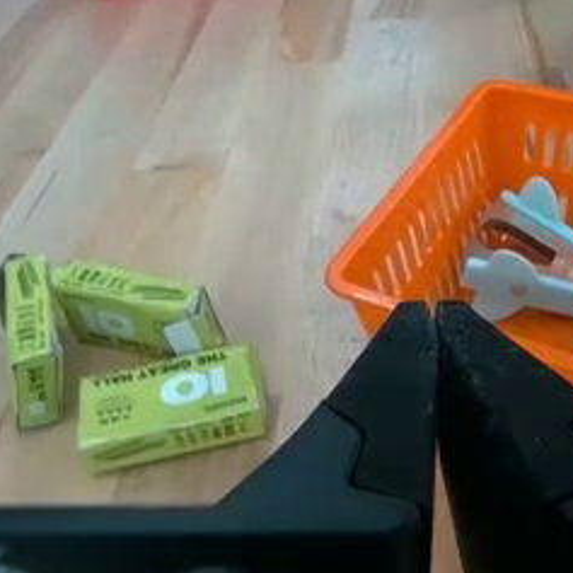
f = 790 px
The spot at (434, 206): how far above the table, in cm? 4.3
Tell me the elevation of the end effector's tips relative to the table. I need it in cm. 11.3
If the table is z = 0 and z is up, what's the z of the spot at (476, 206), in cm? 2.6
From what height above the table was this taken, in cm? 19.6
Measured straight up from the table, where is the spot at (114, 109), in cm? 0.0
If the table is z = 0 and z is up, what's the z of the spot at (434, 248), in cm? 3.1
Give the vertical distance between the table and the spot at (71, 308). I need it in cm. 1.9
